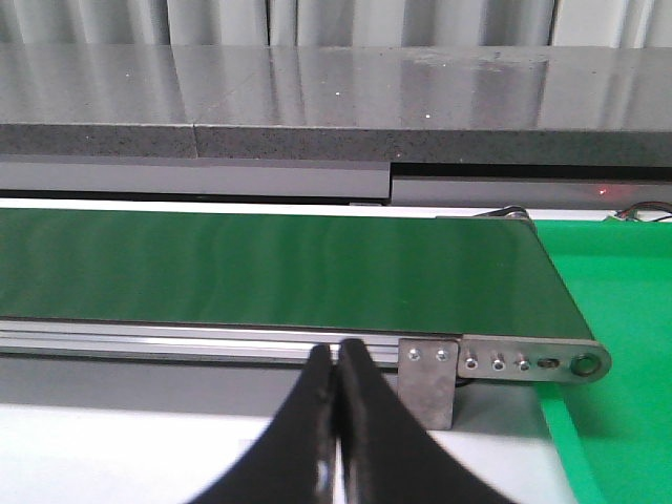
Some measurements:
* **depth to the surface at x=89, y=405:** 0.34 m.
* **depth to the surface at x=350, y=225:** 0.41 m.
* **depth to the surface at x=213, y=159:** 0.60 m.
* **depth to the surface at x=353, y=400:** 0.09 m.
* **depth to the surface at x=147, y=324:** 0.30 m.
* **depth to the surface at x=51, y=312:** 0.31 m.
